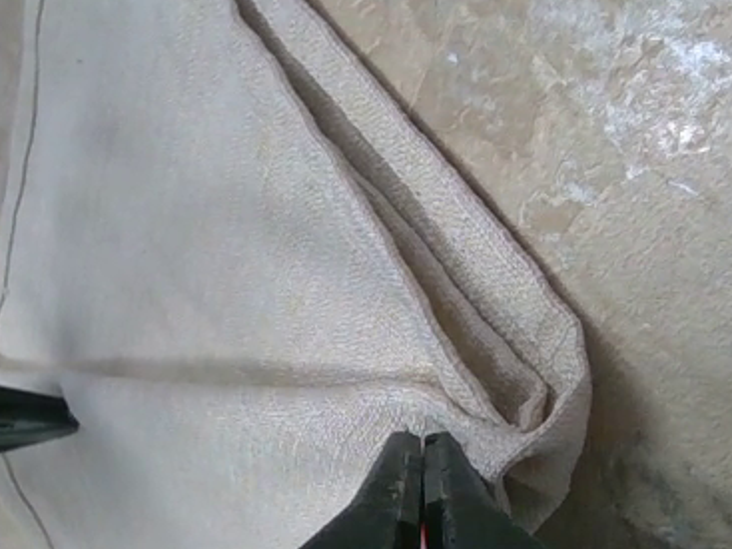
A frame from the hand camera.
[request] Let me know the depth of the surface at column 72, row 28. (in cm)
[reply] approximately 29.0 cm
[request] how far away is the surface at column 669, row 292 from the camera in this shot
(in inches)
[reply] approximately 4.5 in
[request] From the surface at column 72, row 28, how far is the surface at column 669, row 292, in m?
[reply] approximately 0.234 m
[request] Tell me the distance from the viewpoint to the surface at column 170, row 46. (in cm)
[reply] approximately 23.0 cm
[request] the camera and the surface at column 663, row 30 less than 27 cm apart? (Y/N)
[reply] Y
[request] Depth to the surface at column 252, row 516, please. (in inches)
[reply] approximately 8.5 in
